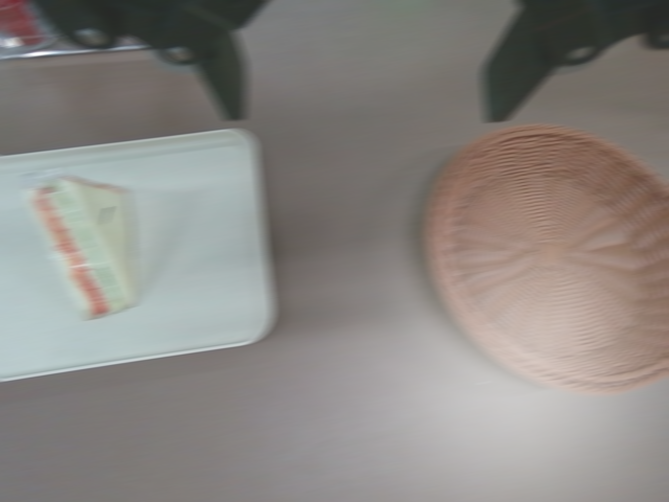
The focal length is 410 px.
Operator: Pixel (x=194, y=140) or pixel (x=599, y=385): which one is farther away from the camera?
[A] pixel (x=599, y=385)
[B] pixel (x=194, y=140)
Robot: B
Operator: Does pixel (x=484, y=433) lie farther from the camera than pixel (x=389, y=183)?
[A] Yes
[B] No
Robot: B
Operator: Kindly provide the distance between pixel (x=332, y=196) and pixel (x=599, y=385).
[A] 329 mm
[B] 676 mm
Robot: A
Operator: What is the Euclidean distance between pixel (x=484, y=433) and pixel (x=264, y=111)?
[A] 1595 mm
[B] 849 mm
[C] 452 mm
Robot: C
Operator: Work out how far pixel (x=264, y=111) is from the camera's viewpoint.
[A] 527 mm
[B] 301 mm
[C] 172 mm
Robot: A
